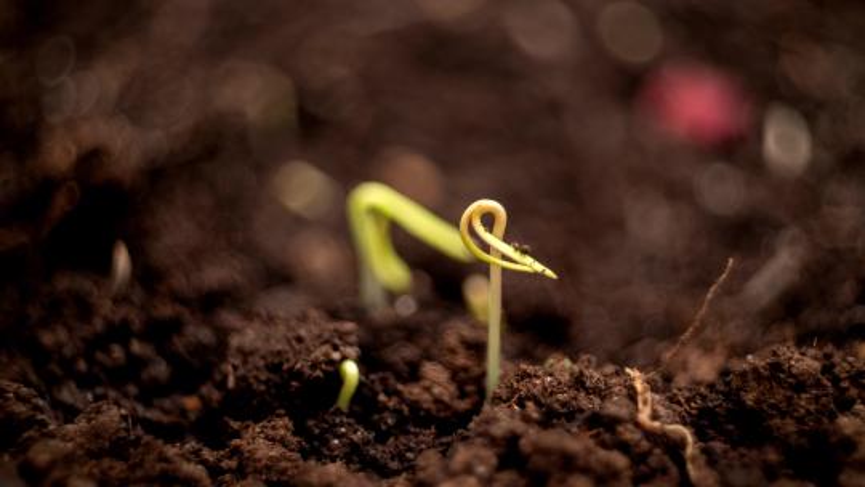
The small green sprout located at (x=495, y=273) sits 156 millimeters from the camera.
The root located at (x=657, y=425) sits 144 millimeters from the camera.
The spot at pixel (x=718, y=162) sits 226 millimeters from the camera.
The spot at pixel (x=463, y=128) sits 233 millimeters from the camera.
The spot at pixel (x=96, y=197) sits 193 millimeters from the camera.
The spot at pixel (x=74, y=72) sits 230 millimeters from the camera.
